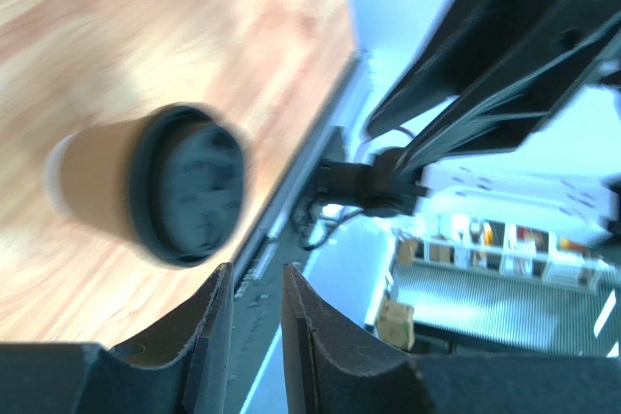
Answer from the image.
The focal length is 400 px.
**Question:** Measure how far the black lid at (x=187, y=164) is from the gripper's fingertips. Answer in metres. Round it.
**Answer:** 0.07

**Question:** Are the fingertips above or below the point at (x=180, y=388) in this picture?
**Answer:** above

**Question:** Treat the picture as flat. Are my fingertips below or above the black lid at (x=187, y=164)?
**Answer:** below

